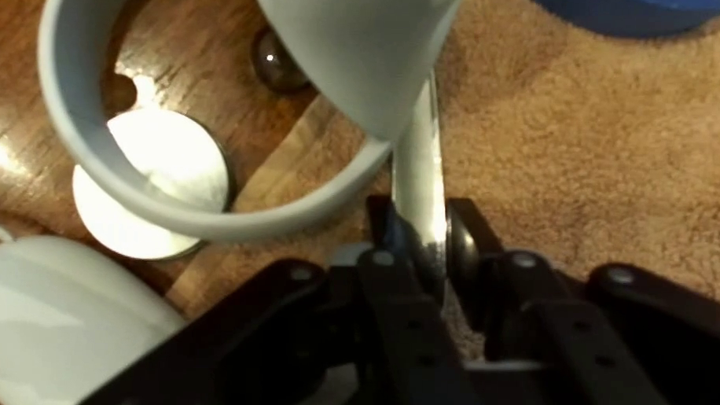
Checking the spot at pixel (93, 156) against the spot at pixel (600, 219), the one with less depth is the spot at pixel (93, 156).
The z-distance from the camera to the narrow silver metal strip at (421, 166) is 16.1 centimetres.
In the real scene, the spot at pixel (51, 318) and the narrow silver metal strip at (421, 166) are separated by 10.2 centimetres, point to point.
A string stretched from the spot at pixel (93, 156) to the spot at pixel (600, 219) would measure 15.3 centimetres.
Comparing the spot at pixel (180, 288) with the spot at pixel (34, 317), the object at greater depth is the spot at pixel (180, 288).
The spot at pixel (180, 288) lies at a distance from the spot at pixel (34, 317) of about 4.0 centimetres.
The photo places the spot at pixel (67, 23) at a depth of 14.6 centimetres.
